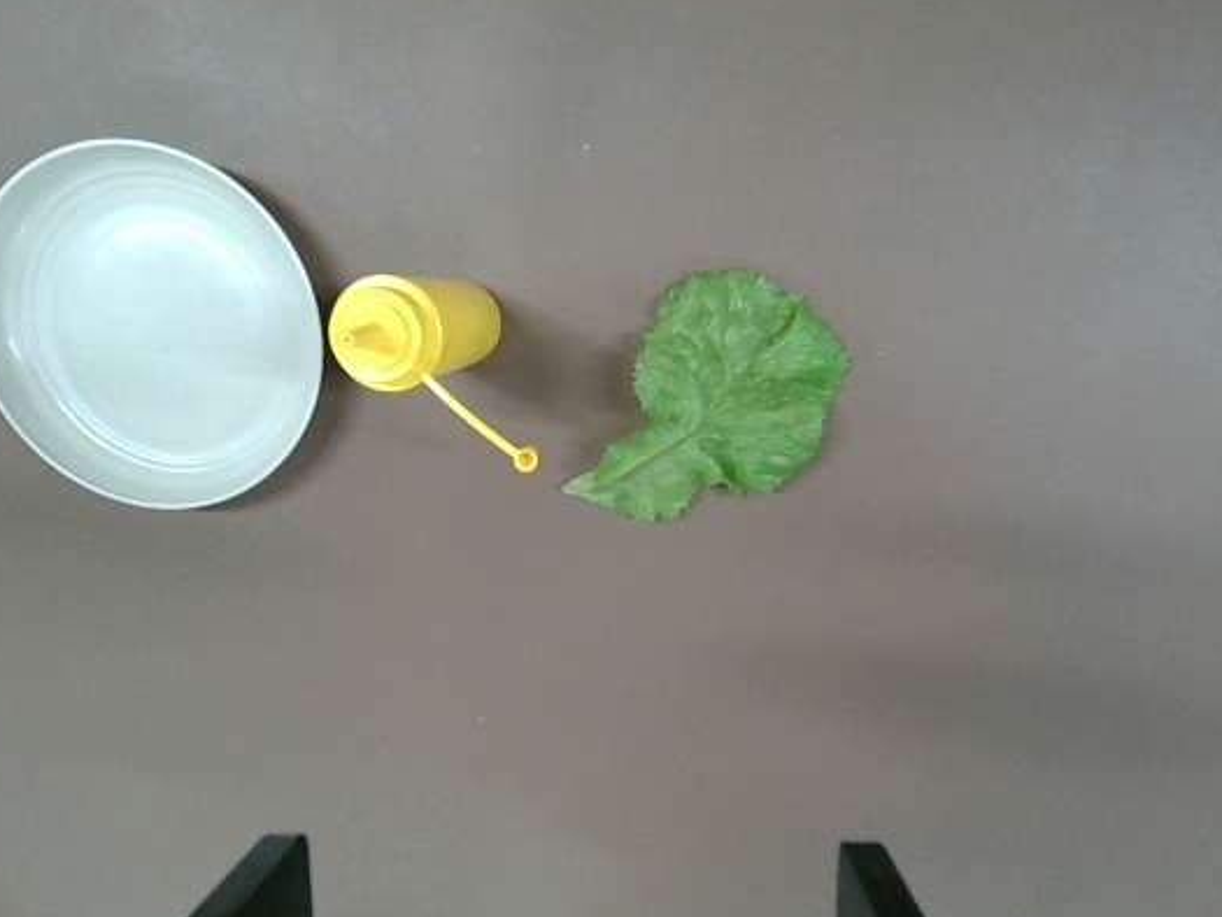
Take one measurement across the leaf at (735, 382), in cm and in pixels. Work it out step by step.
True size: about 14.2 cm
Edge pixels: (664, 518), (783, 292)
Size in the image = sqrt((783 - 664)^2 + (518 - 292)^2) = 255 px
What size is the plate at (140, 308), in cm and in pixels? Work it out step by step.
True size: about 19.9 cm
Edge pixels: (5, 185), (280, 459)
Size in the image = sqrt((280 - 5)^2 + (459 - 185)^2) = 388 px
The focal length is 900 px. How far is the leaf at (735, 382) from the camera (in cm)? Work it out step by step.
Distance from the camera = focal length * true size / size in the image = 900 * 14.2 / 255 = 50.1 cm
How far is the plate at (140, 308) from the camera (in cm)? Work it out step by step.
Distance from the camera = focal length * true size / size in the image = 900 * 19.9 / 388 = 46.2 cm
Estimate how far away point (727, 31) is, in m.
0.459
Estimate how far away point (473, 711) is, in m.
0.574
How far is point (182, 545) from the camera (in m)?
0.552
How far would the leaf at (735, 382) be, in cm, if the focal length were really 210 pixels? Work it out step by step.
Distance from the camera = focal length * true size / size in the image = 210 * 14.2 / 255 = 11.7 cm
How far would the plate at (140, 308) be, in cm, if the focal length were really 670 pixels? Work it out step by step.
Distance from the camera = focal length * true size / size in the image = 670 * 19.9 / 388 = 34.4 cm
